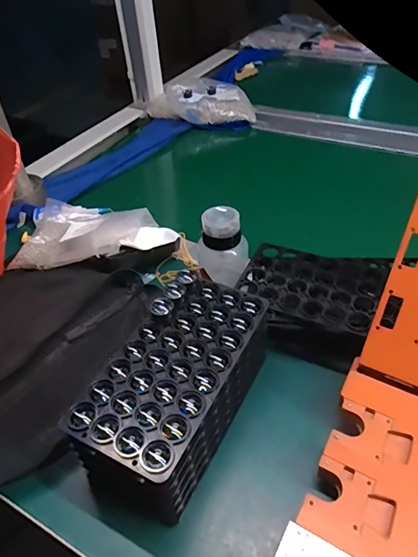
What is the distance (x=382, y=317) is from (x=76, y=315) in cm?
32.2

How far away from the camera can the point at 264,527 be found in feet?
1.13

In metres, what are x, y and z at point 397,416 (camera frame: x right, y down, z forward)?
(0.166, 0.122, 0.370)

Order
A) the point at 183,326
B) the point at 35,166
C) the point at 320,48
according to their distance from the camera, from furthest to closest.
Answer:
the point at 320,48 → the point at 35,166 → the point at 183,326

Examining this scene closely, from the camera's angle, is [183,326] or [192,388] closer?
[192,388]

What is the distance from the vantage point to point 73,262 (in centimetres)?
56.5

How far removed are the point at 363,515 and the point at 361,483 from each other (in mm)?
24

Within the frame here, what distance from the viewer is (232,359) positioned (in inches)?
14.22

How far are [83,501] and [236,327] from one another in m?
0.21

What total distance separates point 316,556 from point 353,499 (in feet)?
0.17

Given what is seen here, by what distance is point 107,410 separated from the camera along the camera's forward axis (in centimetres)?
33.3

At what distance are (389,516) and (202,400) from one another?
0.536ft

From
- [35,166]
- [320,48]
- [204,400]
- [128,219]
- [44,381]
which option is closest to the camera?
[204,400]

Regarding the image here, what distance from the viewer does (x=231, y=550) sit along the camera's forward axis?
0.33 meters

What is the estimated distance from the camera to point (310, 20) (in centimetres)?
130.4

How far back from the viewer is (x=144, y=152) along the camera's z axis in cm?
82.7

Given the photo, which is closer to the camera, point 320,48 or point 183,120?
point 183,120

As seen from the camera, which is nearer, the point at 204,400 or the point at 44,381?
the point at 204,400

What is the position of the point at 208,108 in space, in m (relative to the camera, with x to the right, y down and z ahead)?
(-0.001, -0.367, 0.903)

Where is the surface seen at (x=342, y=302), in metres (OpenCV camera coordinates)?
(0.138, 0.024, 0.434)

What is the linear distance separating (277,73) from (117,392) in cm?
126.2

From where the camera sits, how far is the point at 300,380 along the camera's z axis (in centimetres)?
43.4

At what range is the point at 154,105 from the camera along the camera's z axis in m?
1.00
